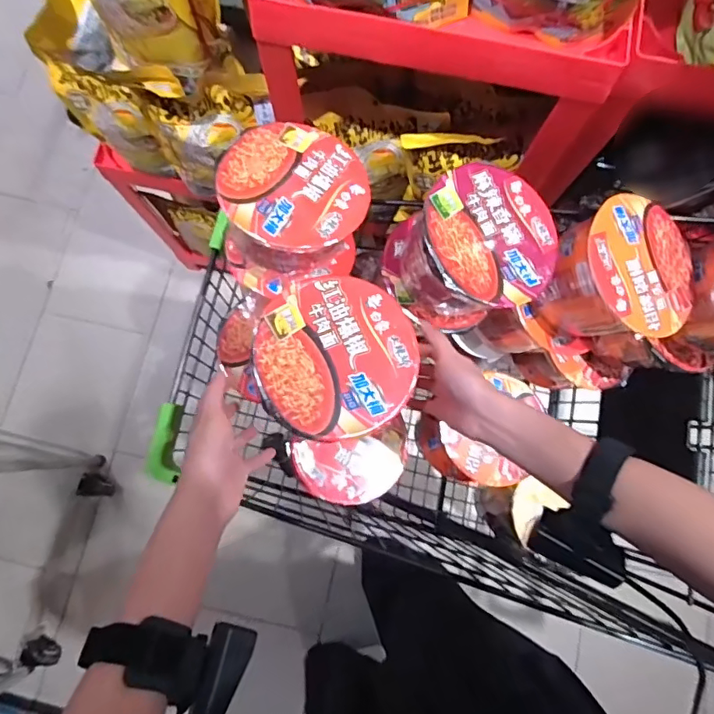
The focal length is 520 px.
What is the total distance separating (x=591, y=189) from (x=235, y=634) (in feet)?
2.325

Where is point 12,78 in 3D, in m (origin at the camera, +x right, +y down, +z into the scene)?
(-1.124, -0.909, 1.632)

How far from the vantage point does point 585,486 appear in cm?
39.9

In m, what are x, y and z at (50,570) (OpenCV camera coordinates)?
(-0.746, 0.515, 1.292)

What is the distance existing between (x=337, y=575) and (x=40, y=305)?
1.079 m

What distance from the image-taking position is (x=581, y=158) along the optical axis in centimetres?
61.7

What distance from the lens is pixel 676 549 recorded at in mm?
357

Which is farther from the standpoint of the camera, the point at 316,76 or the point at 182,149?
the point at 182,149

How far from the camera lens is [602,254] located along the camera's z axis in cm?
50.2

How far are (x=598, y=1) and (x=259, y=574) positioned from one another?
1.317 meters

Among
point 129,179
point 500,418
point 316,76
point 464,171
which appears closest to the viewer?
point 500,418

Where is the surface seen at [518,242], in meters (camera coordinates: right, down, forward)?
(0.161, -0.115, 0.510)

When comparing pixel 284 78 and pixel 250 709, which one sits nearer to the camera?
pixel 284 78

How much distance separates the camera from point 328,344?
0.469m

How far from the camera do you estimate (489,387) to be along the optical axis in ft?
1.499

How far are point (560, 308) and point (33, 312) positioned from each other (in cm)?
140.1

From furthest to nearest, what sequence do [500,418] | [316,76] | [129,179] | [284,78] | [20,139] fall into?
[20,139]
[129,179]
[316,76]
[284,78]
[500,418]

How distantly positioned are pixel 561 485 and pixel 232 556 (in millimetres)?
1099

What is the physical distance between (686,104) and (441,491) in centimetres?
66.0

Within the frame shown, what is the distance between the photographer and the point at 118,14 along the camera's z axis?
0.561 meters

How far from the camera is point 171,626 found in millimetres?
333

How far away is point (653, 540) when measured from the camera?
1.213 feet

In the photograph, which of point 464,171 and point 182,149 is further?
point 182,149
